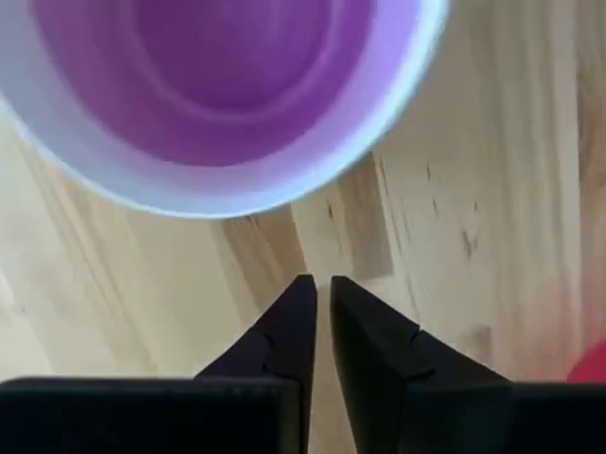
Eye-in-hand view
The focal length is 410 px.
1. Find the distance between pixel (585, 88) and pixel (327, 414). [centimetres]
21.0 centimeters
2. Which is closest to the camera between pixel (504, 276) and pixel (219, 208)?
Pixel (219, 208)
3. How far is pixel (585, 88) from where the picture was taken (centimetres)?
17.6 centimeters
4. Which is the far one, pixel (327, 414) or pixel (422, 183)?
Pixel (327, 414)
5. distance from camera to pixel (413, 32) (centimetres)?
12.2 centimeters
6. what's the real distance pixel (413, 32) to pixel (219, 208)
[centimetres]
8.2 centimeters
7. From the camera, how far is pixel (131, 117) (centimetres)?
16.1 centimeters
